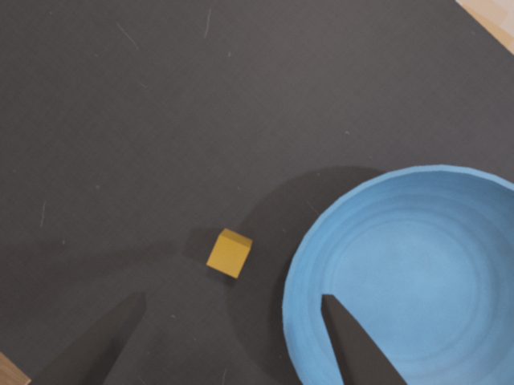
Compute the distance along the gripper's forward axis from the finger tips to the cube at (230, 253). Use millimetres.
58
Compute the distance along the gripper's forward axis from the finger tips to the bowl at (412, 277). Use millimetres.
65
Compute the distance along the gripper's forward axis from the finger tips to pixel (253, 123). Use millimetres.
97
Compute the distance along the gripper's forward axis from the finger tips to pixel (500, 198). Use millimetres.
54
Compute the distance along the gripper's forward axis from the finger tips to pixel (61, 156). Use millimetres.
96
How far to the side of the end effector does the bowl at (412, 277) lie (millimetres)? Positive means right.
112
